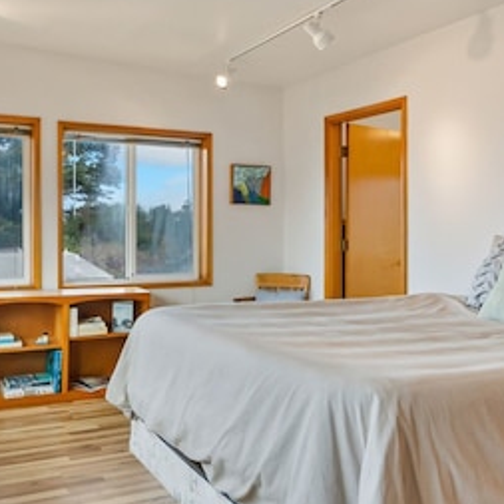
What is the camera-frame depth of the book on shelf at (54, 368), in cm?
419.3
